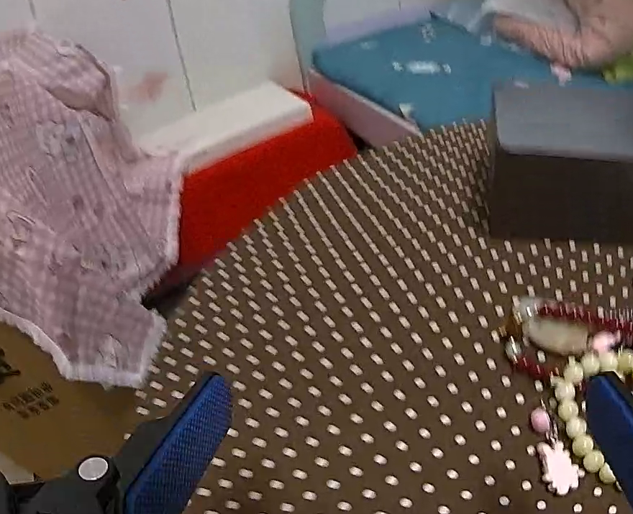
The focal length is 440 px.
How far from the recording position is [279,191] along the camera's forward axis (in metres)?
1.246

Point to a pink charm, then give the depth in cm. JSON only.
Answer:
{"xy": [559, 466], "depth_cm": 15.4}

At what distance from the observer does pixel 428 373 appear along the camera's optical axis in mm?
208

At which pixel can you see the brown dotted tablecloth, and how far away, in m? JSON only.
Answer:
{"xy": [352, 307], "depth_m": 0.249}

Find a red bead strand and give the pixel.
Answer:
(559, 321)

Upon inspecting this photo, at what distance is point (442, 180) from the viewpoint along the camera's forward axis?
317 mm

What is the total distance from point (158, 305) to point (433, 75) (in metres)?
1.028

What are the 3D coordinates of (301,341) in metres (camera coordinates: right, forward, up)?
(-0.009, 0.239, -0.046)

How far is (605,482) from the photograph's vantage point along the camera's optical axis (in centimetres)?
14.3

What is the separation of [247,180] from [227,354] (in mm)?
979

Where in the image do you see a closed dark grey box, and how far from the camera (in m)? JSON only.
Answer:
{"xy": [595, 171], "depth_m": 0.206}

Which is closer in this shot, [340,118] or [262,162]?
[262,162]

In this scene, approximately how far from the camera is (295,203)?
1.084ft

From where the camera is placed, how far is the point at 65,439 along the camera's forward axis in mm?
803

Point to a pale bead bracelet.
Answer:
(575,415)

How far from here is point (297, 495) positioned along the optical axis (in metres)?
0.177

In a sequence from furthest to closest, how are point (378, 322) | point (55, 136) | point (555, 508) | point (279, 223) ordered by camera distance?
point (55, 136) → point (279, 223) → point (378, 322) → point (555, 508)

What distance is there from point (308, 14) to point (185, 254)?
84.4 centimetres

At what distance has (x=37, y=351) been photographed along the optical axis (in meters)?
0.685

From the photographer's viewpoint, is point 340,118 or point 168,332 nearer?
point 168,332

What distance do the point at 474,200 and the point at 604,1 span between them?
1095 mm

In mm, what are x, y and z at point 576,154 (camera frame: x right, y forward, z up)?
(138, 204, 56)
